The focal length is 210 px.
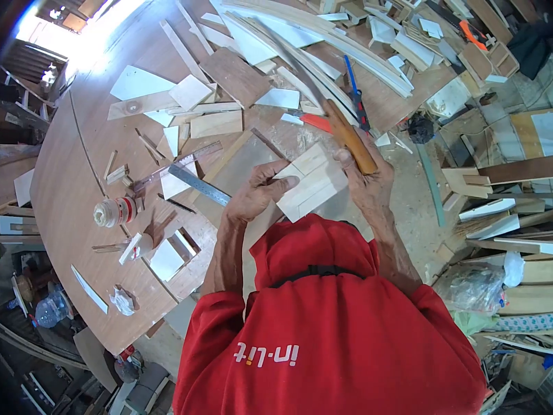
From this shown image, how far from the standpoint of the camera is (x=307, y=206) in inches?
14.34

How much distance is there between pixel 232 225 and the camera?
1.135 ft

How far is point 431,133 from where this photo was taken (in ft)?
3.567

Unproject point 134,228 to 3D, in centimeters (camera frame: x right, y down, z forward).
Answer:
(-46.1, 6.1, 57.5)

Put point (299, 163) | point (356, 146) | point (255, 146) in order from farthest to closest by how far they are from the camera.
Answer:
point (255, 146) > point (299, 163) > point (356, 146)

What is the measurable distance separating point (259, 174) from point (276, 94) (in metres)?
0.280

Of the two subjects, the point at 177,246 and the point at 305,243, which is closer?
the point at 305,243

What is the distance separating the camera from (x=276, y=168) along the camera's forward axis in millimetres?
345

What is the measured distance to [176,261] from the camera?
0.517 m

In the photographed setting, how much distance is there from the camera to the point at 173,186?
1.727 ft

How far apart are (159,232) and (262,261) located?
1.109 feet

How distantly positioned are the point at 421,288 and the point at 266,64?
0.637 metres

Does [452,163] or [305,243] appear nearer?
[305,243]

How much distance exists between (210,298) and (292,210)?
0.212 meters

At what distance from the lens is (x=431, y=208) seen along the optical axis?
4.091 ft

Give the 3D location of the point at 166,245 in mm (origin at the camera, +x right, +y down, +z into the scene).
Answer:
(-298, 98, 512)

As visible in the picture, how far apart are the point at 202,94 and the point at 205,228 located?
35.9 cm

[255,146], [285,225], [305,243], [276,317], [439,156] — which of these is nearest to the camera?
[276,317]

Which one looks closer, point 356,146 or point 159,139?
point 356,146

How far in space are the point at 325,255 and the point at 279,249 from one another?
0.371 ft

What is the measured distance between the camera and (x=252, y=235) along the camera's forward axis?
0.538 metres

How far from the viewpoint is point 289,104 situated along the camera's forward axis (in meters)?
0.490

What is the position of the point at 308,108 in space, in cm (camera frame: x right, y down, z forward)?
(7.7, -25.0, 48.9)
